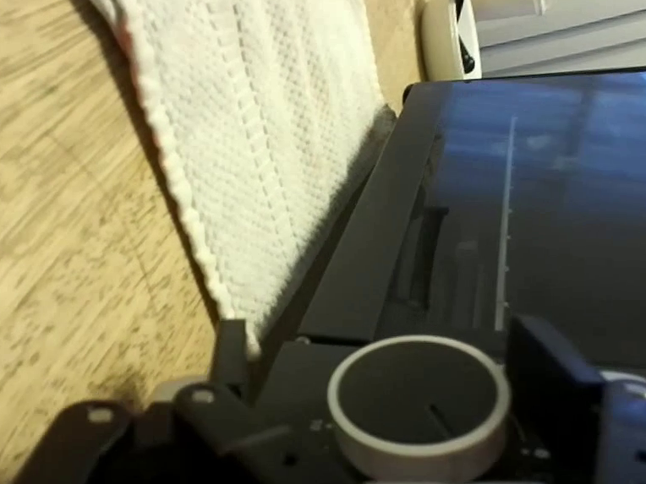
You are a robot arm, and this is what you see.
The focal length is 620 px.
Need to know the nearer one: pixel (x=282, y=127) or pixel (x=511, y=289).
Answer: Pixel (x=511, y=289)
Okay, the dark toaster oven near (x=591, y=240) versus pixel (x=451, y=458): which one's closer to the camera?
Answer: Pixel (x=451, y=458)
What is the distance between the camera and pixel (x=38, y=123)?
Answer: 13.5 centimetres
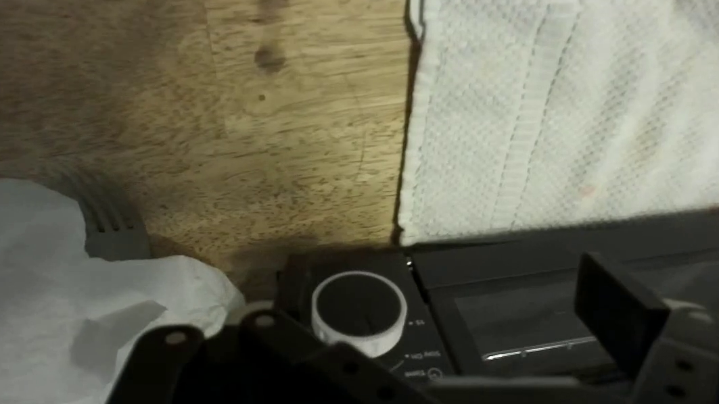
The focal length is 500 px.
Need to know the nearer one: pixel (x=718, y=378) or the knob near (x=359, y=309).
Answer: Pixel (x=718, y=378)
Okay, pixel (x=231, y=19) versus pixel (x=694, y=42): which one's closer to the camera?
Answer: Pixel (x=231, y=19)
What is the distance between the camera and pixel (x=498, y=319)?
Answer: 24.4 centimetres
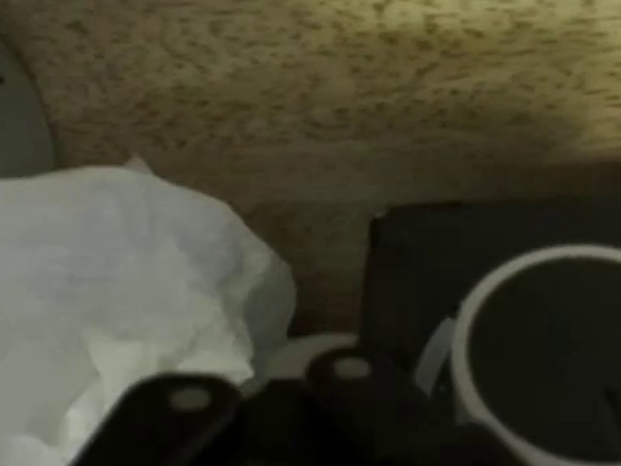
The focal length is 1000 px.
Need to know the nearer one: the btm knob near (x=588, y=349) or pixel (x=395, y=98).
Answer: The btm knob near (x=588, y=349)
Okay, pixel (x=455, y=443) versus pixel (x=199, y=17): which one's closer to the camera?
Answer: Pixel (x=455, y=443)
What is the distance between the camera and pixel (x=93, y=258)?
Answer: 19.0 centimetres
